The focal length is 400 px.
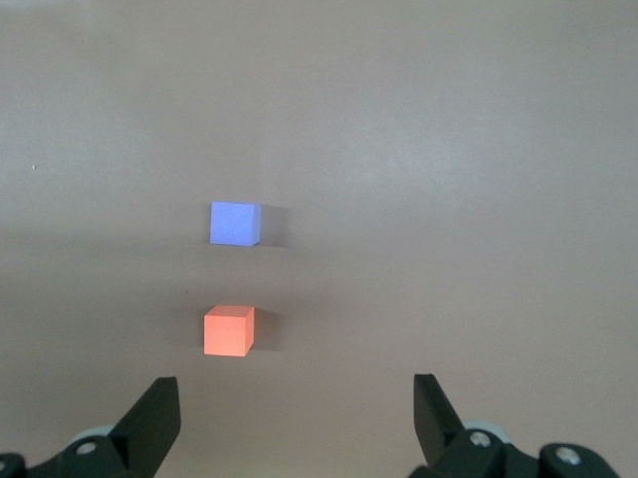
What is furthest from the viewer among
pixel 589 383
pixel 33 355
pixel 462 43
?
pixel 33 355

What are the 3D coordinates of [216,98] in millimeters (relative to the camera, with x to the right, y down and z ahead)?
(-156, -216, 611)

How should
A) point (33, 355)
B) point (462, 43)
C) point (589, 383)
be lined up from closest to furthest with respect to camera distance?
point (462, 43) → point (589, 383) → point (33, 355)

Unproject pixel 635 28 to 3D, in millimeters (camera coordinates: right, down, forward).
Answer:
(449, -299, 557)

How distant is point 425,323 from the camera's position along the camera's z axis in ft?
2.055

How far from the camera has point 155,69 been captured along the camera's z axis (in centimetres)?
61.3

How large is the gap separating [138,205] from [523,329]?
0.638 meters

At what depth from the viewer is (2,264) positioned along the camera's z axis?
2.188 ft

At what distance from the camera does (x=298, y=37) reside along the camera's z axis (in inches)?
23.32

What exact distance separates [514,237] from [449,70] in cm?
26.8

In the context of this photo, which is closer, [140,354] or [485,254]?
[485,254]

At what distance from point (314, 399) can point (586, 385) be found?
0.431 m

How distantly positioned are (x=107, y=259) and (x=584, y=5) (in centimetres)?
81.7

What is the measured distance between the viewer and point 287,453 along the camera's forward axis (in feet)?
2.192

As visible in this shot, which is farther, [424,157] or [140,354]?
[140,354]

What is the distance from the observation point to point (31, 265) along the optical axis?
26.13 inches

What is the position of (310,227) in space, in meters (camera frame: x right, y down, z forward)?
(-0.012, -0.018, 0.623)

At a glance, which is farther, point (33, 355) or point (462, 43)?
point (33, 355)

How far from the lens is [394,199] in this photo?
60.9 cm

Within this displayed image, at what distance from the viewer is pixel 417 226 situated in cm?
61.0

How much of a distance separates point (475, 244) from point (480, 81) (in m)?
0.242

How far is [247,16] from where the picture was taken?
595 millimetres

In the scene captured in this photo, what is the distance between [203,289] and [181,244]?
0.265 feet
